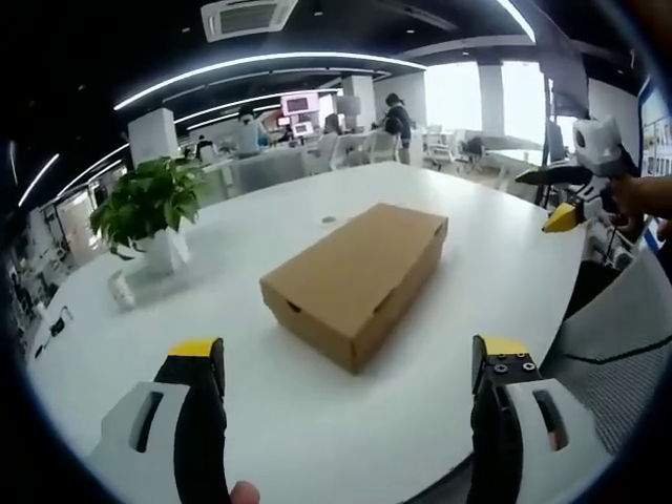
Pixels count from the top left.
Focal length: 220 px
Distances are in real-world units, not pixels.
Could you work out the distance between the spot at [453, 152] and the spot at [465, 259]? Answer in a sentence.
The distance is about 449.5 centimeters.
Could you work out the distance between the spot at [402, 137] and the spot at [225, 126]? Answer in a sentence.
The distance is about 538.4 centimeters.
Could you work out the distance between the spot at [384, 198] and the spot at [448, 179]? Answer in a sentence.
The distance is about 40.9 centimeters.
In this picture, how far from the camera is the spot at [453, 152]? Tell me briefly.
Depth: 395.2 centimeters.
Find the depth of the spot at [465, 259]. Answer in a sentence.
It's 41.2 centimeters away.
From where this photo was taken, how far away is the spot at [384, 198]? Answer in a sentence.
I'd estimate 74.1 centimeters.
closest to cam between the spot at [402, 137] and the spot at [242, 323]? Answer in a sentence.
The spot at [242, 323] is nearer.
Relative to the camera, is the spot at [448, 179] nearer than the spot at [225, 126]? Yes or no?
yes
